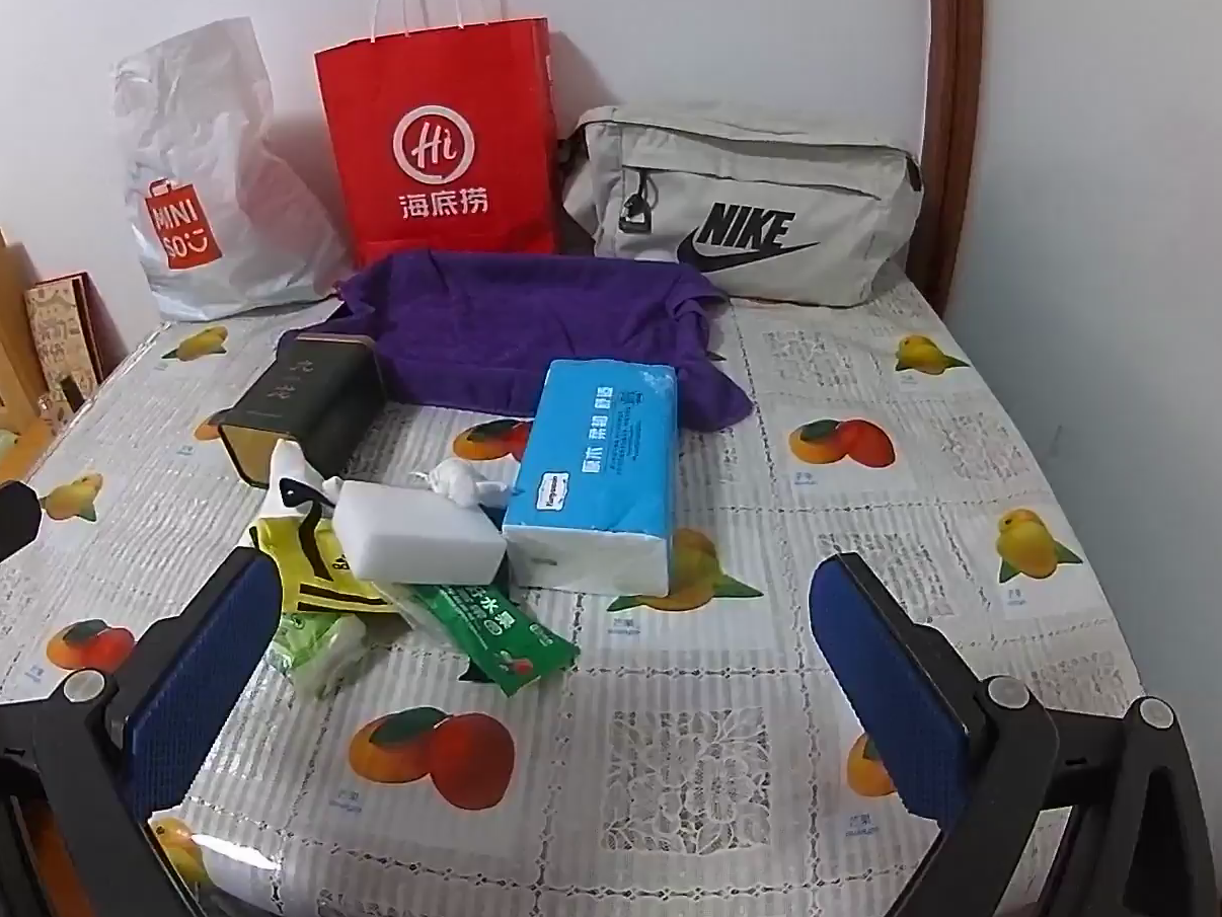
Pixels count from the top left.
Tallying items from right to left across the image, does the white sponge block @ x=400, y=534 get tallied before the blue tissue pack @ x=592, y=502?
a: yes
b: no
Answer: b
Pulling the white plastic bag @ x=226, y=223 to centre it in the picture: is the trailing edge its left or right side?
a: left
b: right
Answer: a
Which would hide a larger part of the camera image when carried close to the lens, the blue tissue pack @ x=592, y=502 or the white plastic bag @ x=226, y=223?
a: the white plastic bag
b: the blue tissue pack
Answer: a
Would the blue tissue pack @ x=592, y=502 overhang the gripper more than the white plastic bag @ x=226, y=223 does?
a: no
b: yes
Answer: a
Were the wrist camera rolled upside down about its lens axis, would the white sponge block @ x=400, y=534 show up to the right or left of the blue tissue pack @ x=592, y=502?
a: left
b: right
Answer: b
